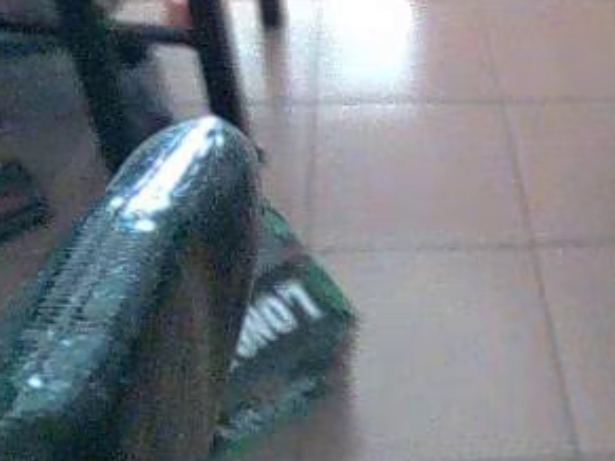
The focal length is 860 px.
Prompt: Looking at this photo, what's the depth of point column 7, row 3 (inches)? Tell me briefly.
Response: Its depth is about 40.3 in.

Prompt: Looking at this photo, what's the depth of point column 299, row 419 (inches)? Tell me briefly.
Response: Its depth is about 35.3 in.

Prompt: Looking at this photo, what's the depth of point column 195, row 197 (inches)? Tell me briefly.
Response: Its depth is about 3.2 in.

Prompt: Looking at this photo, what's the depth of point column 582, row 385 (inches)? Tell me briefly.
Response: Its depth is about 34.7 in.

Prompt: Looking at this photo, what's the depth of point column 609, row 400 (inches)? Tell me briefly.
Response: Its depth is about 34.2 in.

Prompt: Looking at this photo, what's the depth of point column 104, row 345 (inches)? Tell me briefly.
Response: Its depth is about 2.5 in.

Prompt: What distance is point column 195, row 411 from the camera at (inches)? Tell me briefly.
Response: Maybe 3.3 in.

